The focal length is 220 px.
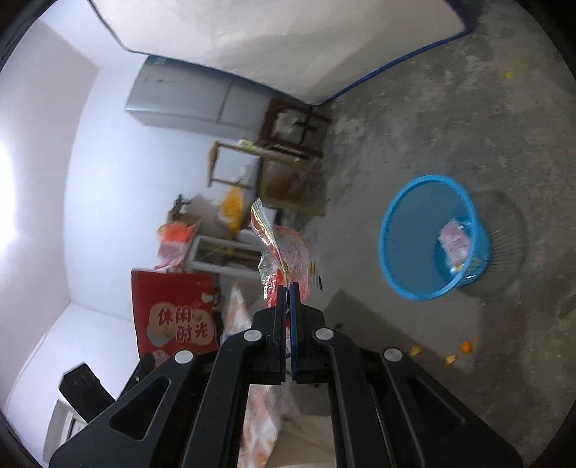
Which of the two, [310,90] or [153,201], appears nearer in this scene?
[310,90]

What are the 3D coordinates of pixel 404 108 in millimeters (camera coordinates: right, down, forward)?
(483, -529, 691)

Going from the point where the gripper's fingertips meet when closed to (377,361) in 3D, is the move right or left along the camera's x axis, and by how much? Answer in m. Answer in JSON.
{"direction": "right", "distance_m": 0.033}

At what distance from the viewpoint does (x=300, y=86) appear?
130.4 cm

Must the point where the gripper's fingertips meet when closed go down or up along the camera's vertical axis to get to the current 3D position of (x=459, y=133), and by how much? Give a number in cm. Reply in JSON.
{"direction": "up", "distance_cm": 35.4}

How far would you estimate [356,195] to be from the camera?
0.972 meters

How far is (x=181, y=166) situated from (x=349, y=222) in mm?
1951

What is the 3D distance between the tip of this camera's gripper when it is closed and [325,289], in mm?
1006

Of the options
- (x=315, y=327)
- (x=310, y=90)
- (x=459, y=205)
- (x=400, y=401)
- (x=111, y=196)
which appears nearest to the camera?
(x=400, y=401)

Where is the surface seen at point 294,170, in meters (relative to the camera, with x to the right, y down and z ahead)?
(0.062, -0.489, 1.538)

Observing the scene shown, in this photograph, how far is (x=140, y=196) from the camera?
6.750 ft

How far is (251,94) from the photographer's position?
1.564 metres

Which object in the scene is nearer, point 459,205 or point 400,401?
point 400,401

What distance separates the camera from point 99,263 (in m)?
2.068

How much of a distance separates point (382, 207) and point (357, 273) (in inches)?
11.20

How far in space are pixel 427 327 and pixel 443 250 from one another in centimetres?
22.2

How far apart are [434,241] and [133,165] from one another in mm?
2666

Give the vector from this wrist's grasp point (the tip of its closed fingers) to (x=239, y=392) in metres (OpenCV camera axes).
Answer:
(-0.015, 0.009, -0.077)

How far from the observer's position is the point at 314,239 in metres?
1.319

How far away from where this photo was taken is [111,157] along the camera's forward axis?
180.6 centimetres

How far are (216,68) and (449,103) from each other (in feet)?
5.296

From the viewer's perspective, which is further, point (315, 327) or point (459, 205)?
point (459, 205)

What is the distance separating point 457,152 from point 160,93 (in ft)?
6.675

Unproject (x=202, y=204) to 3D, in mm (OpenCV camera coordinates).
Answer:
(-923, -381, 2312)

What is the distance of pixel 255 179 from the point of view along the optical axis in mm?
1267

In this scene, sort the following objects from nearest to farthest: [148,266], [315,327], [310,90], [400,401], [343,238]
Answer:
[400,401] < [315,327] < [343,238] < [310,90] < [148,266]

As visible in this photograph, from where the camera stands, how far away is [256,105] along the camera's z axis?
1605mm
